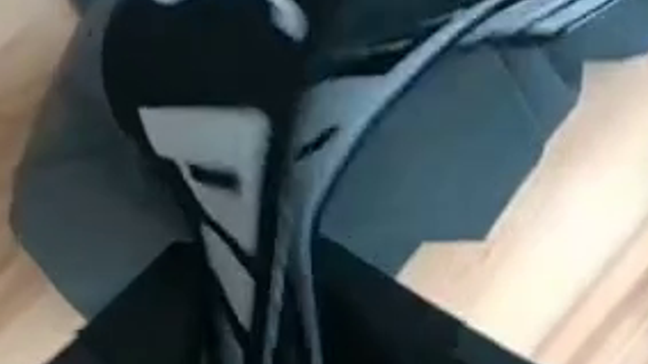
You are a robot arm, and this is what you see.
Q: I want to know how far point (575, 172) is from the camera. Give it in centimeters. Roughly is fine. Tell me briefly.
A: 25 cm, roughly.
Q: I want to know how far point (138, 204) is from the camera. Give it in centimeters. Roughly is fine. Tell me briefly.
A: 16 cm, roughly.
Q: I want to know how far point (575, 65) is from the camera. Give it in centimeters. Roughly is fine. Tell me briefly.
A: 23 cm, roughly.
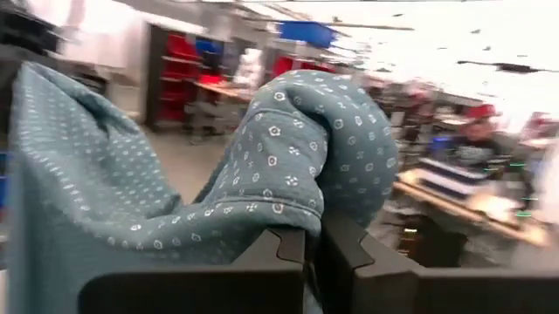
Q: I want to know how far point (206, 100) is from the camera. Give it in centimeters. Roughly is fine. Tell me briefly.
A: 421 cm, roughly.
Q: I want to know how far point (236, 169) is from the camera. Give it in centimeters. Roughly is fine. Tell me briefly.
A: 10 cm, roughly.
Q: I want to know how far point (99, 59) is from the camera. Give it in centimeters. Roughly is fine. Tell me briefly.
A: 389 cm, roughly.
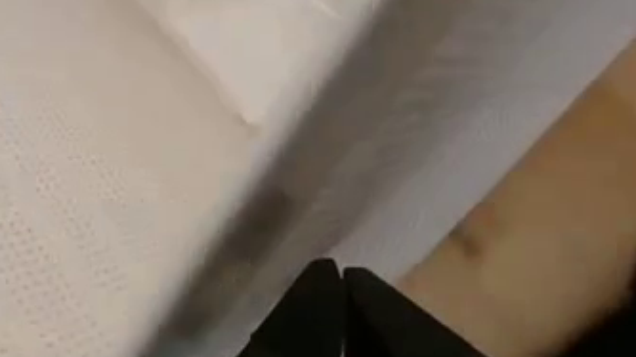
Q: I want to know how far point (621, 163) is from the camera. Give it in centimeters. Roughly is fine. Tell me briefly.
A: 24 cm, roughly.
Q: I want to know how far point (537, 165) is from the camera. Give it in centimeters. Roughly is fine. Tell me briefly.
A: 25 cm, roughly.
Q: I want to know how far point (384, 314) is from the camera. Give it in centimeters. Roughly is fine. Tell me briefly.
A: 8 cm, roughly.
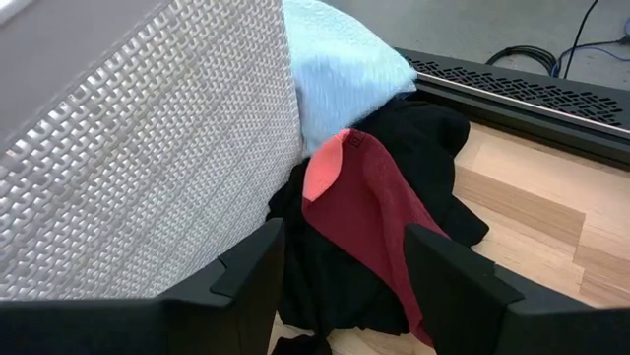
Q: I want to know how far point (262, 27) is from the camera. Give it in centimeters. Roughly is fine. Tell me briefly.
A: 16 cm, roughly.
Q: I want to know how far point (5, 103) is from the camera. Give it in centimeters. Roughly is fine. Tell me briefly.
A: 8 cm, roughly.
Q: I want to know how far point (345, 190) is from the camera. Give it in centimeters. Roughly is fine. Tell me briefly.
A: 23 cm, roughly.
